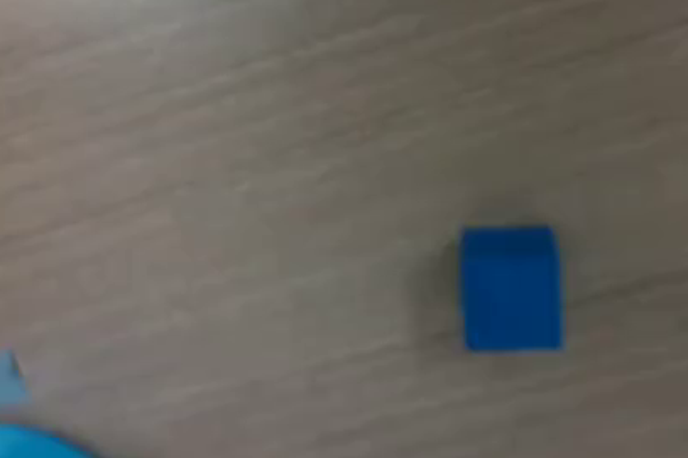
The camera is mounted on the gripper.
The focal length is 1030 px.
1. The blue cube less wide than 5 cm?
Yes
